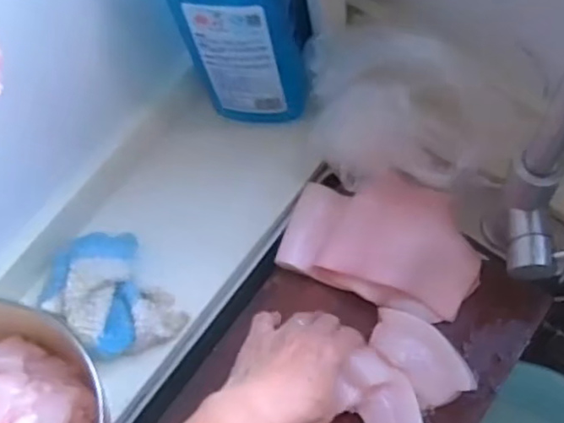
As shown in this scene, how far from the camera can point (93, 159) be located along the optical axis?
632mm

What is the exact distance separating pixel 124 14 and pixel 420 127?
0.850 feet

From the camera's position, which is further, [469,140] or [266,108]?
[266,108]

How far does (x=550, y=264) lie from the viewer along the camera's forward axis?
48.8 centimetres

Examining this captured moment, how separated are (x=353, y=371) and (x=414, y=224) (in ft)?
0.50

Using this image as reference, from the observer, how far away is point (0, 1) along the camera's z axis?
49.5 centimetres

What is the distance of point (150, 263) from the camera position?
0.65 meters

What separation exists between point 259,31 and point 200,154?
0.15m

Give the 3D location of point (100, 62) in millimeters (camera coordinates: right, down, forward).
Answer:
(-146, -119, 584)

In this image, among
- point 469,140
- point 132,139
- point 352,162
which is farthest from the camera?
point 132,139

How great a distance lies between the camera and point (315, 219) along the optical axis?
0.61m

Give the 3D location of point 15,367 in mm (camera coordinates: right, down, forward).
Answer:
(-212, 130, 537)

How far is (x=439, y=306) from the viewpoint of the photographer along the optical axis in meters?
0.56

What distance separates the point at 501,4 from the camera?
0.56 m

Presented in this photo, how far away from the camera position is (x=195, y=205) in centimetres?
65.7

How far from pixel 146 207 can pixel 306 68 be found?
205 mm

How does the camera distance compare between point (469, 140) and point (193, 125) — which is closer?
point (469, 140)

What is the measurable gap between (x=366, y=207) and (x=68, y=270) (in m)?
0.27

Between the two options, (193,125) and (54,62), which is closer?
(54,62)

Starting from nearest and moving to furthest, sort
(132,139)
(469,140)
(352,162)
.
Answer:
(469,140), (352,162), (132,139)

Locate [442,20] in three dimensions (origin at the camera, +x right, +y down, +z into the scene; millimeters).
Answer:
(158, -182, 622)

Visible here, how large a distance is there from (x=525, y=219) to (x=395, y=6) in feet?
0.88

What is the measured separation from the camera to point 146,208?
65.1 centimetres
